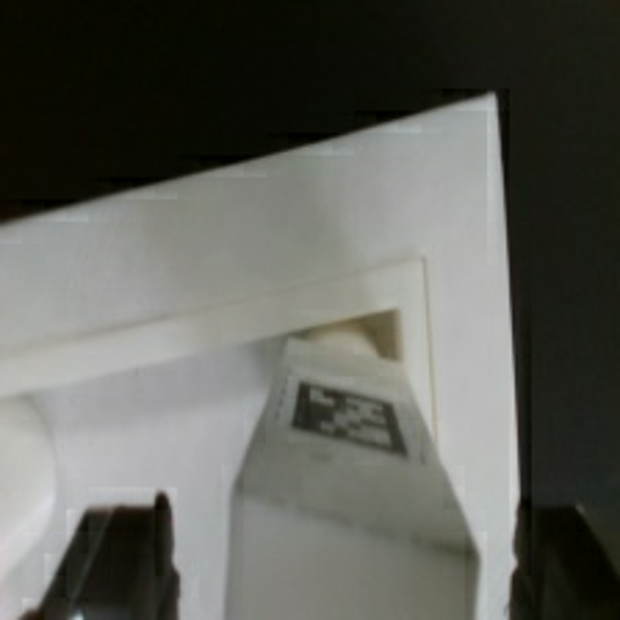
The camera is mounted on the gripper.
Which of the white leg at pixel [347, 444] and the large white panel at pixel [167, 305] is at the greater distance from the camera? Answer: The large white panel.
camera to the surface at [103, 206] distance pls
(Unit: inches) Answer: ~4.6 in.
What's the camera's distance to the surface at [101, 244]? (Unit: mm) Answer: ~118 mm.
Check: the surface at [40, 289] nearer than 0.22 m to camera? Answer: Yes.
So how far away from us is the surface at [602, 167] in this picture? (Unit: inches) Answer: ~5.3 in.
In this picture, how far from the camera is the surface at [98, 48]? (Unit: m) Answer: ~0.141 m.
